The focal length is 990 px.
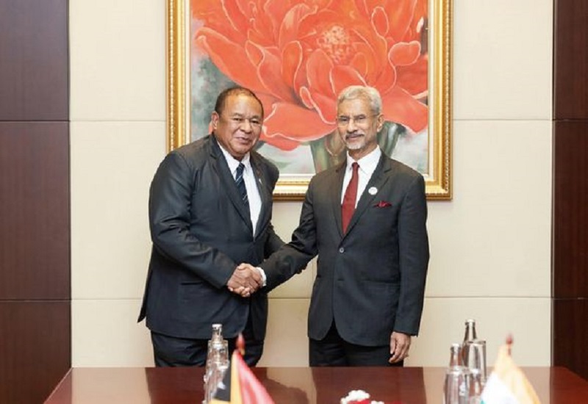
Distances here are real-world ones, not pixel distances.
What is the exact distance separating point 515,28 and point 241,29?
1.42 m

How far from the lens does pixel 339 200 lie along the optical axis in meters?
4.26

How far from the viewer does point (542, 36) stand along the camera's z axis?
5145mm

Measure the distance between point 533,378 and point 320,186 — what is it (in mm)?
1553

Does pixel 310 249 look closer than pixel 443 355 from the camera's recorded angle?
Yes

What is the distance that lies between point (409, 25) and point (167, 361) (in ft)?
7.03

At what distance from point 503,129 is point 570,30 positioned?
2.00ft

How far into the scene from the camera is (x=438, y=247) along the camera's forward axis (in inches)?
203

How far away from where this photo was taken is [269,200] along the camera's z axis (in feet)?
14.4

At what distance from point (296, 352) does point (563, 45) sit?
6.90ft

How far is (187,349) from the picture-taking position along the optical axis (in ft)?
13.7

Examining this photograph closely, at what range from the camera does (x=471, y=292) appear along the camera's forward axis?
17.0ft

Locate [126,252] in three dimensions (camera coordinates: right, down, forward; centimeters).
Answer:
(-87, 26, 511)

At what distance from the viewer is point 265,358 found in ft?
16.9

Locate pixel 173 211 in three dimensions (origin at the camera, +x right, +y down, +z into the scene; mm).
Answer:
(-502, 38, 4109)

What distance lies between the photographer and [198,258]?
4.02 m

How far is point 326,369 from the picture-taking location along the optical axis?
10.5 ft

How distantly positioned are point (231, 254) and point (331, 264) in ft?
1.40

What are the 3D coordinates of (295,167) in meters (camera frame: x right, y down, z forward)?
(0.01, -0.18, 5.07)
